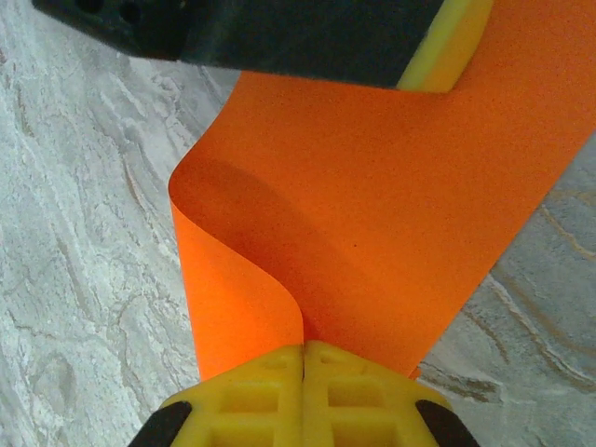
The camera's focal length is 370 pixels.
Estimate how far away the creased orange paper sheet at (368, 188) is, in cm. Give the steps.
Real size ≈ 11.9 cm
Opposite edges: (170, 193), (551, 184)
Size in pixels = √((551 − 170)² + (193 − 184)²) = 381 px
Distance = focal length × real size ÷ size in pixels = 370 × 11.9 ÷ 381 = 11.6 cm
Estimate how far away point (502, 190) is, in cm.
8.8
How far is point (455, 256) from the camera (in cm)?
9.3
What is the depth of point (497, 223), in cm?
8.9
